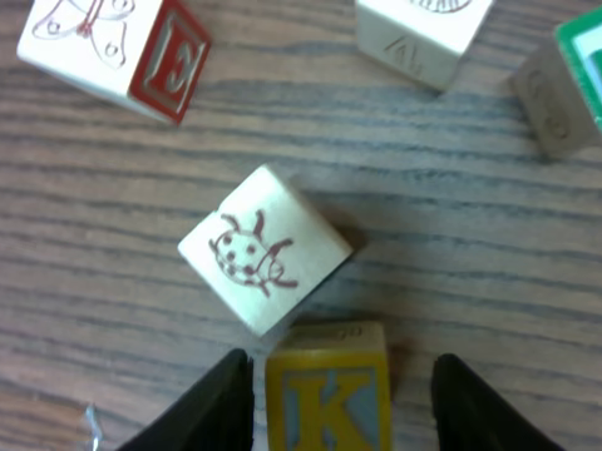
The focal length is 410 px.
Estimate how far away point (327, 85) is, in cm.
12.8
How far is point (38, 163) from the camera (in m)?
0.130
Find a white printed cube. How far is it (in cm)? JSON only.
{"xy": [264, 249], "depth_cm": 9.7}
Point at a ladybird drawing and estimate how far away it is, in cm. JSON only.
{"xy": [88, 19], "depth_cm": 10.0}
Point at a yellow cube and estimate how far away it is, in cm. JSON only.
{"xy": [327, 386], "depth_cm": 9.2}
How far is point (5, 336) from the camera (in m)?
0.129
